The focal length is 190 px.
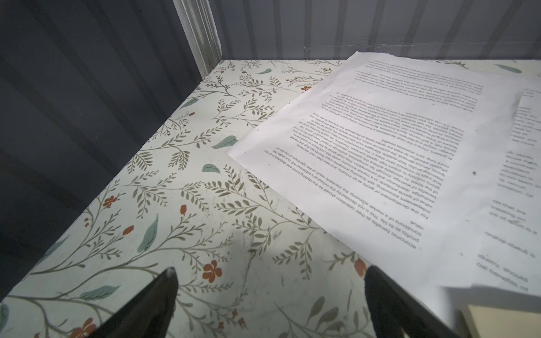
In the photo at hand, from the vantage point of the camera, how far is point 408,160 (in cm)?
18.2

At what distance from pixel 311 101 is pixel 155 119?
0.859 feet

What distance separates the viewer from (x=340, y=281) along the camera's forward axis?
0.129 m

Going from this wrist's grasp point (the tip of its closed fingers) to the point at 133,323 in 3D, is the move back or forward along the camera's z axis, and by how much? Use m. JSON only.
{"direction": "back", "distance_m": 0.029}

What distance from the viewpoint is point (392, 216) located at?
0.152 metres

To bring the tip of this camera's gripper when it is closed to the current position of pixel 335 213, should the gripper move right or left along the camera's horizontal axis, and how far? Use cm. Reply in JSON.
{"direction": "right", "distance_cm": 5.5}

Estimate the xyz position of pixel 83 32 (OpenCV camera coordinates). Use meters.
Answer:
(-0.217, -0.148, 0.219)

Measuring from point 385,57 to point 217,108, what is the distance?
0.922 feet

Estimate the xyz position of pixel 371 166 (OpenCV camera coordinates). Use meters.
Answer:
(0.098, -0.002, 0.183)

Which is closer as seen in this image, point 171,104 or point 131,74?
point 131,74

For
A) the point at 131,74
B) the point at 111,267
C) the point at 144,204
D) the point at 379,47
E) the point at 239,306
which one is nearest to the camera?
the point at 239,306

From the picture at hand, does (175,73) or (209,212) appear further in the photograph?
(175,73)

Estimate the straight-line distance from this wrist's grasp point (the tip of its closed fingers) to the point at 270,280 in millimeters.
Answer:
47

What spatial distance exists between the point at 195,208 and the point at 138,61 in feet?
0.821

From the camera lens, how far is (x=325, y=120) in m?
0.232

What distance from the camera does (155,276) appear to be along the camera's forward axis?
0.478 ft

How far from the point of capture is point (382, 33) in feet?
1.055

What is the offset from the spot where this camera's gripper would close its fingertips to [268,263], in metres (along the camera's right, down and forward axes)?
(-0.001, 0.015, 0.048)

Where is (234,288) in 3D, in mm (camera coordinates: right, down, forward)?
(-26, 79, 135)

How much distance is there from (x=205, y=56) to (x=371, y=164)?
391 millimetres

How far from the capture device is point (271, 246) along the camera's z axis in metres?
0.149

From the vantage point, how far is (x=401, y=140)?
0.198 meters

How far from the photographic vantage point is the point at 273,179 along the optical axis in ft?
0.616

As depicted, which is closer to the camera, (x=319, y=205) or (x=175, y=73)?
(x=319, y=205)

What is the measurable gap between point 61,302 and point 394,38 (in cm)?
50.9

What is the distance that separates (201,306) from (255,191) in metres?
0.092

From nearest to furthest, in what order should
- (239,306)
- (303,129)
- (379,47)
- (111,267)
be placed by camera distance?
(239,306)
(111,267)
(303,129)
(379,47)
